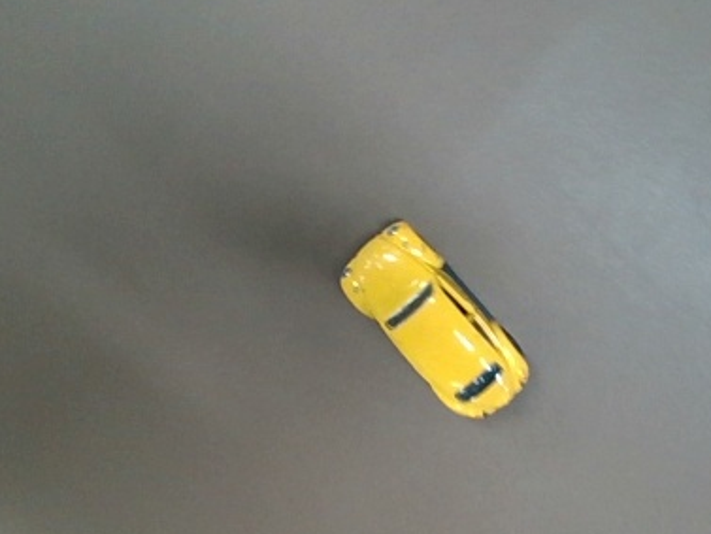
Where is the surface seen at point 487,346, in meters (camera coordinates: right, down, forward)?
(0.061, 0.037, 0.332)

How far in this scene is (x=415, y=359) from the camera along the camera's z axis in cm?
34.1

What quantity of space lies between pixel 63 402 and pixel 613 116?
331 millimetres

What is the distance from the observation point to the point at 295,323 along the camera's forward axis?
0.391 m

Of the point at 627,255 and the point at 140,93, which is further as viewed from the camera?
the point at 140,93

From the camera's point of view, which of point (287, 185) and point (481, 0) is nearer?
point (481, 0)

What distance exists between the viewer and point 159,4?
1.267ft

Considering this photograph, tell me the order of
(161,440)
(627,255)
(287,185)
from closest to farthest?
1. (627,255)
2. (287,185)
3. (161,440)

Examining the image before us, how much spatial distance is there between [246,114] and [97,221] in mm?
99

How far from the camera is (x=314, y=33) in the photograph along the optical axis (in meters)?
0.371

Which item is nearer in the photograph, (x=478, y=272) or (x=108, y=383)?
(x=478, y=272)

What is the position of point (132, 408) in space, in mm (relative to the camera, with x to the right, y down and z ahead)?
(-122, 79, 414)

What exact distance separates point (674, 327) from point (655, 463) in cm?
7.2

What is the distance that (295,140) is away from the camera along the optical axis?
0.380 m

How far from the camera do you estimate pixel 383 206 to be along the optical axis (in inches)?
14.74

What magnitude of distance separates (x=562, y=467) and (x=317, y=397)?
0.445 ft

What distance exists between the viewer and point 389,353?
15.06 inches

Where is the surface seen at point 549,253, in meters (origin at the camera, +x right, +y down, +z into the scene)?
(0.097, -0.007, 0.359)

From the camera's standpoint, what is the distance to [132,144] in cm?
39.7

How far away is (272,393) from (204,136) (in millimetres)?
138

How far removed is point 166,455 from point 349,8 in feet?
0.839

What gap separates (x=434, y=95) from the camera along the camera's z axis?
1.190 ft

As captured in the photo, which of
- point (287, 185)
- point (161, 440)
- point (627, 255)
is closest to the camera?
point (627, 255)
